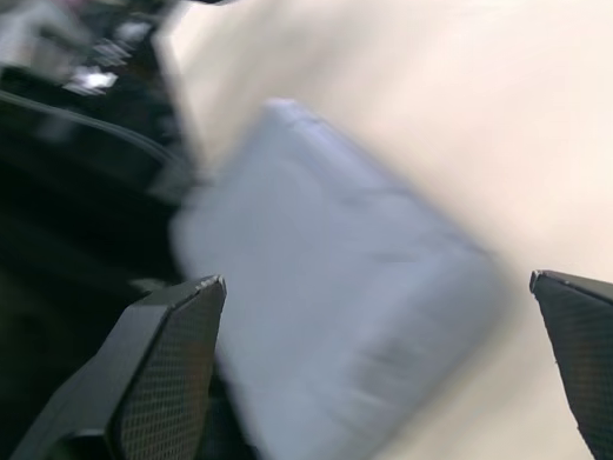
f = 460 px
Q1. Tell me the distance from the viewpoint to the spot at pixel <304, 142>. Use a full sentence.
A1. The spot at pixel <304, 142> appears at a camera distance of 222mm.

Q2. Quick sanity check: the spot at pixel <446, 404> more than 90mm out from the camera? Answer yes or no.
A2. Yes

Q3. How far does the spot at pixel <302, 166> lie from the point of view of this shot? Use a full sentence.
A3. The spot at pixel <302, 166> appears at a camera distance of 216mm.

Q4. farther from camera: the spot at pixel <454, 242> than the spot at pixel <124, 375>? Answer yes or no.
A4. Yes

